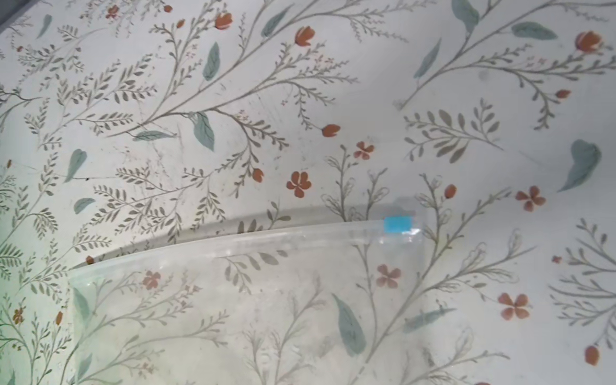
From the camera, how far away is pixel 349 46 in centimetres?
25.8

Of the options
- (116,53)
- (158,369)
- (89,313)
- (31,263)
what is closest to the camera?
(158,369)

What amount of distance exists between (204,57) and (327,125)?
0.12 m

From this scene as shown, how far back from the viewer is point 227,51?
0.931ft

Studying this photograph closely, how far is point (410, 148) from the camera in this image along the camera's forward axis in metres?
0.23

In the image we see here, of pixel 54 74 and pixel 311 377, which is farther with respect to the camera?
pixel 54 74

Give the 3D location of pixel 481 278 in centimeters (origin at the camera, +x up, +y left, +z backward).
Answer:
(-4.4, -9.2, -20.0)

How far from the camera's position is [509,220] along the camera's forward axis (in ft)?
0.67

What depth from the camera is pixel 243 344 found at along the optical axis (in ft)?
0.71

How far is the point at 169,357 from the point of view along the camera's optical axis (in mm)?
227

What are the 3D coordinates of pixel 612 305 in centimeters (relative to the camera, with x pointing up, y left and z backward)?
(-5.2, -14.4, -18.5)

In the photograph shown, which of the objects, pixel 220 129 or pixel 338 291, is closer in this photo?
pixel 338 291

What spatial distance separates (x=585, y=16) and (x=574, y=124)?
60 millimetres

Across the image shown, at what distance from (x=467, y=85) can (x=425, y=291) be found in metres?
0.12

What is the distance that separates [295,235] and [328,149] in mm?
59

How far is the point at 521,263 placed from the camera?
0.20m

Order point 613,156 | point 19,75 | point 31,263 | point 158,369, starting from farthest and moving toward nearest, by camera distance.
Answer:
point 19,75 → point 31,263 → point 158,369 → point 613,156

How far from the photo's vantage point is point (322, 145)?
0.24 meters

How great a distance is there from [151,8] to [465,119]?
0.907 ft

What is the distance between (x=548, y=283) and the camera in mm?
193

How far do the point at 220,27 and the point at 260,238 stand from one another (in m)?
0.17

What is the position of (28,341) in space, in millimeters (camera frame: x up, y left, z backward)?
(-115, 232, -257)

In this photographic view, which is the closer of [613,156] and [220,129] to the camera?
[613,156]
